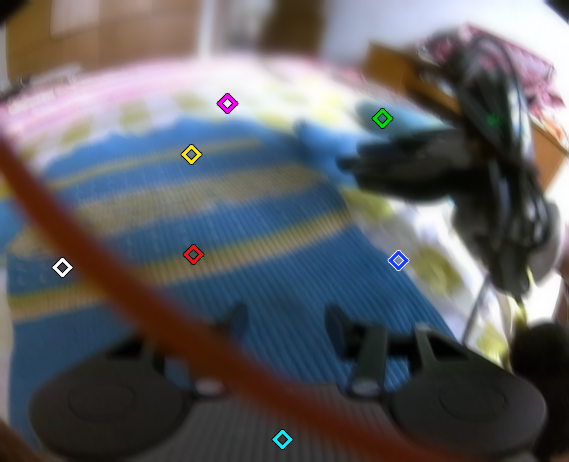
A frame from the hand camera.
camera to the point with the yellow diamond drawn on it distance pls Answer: I'd say 0.29 metres.
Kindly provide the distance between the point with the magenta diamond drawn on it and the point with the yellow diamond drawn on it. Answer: Best guess: 0.22 metres.
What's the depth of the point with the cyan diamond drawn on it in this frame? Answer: 0.04 metres.
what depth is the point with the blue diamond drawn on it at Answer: Close to 0.24 metres.
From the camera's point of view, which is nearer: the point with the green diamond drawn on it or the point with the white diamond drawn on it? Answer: I'd say the point with the white diamond drawn on it.
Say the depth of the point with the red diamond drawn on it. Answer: Somewhere near 0.20 metres.
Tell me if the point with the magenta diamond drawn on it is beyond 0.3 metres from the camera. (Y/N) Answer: Y
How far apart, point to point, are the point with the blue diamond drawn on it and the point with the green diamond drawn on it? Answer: 0.33 metres or so.
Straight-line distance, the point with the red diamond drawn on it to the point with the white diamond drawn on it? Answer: I get 0.12 metres.
